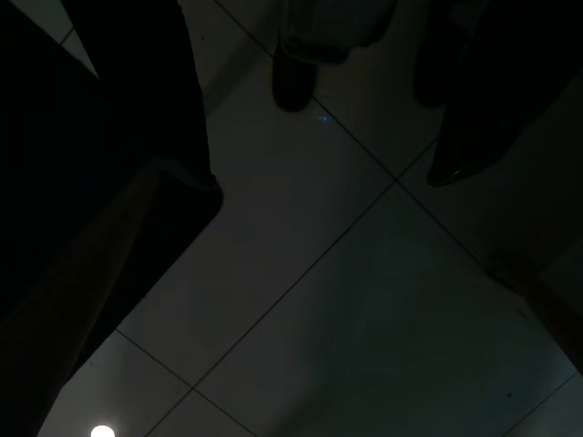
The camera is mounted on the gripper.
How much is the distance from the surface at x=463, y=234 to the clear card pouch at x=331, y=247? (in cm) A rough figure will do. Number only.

no clear card pouch in this image

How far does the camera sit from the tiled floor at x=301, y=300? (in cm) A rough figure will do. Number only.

71

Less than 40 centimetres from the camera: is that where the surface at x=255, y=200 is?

nope

